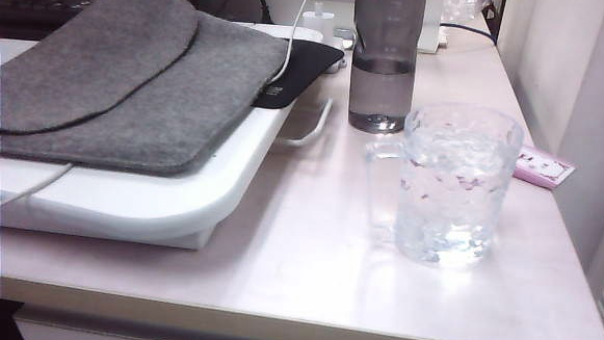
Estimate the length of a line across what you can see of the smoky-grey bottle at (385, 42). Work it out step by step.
Actual size ≈ 6.4 cm
Edge pixels: (356, 41), (417, 44)
Size in pixels = √((417 - 356)² + (44 - 41)²) = 61 px
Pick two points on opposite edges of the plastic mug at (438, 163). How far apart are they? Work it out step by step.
Actual size ≈ 11.7 cm
Edge pixels: (411, 257), (456, 104)
Size in pixels = √((456 - 411)² + (257 - 104)²) = 159 px
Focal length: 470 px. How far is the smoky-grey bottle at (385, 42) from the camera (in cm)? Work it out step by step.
Depth = focal length · actual size / size in pixels = 470 · 6.4 / 61 = 49.3 cm
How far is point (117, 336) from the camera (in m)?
0.332
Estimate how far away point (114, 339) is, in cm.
33.4
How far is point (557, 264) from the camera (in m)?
0.355
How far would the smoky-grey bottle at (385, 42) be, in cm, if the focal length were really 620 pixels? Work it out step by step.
Depth = focal length · actual size / size in pixels = 620 · 6.4 / 61 = 65.0 cm
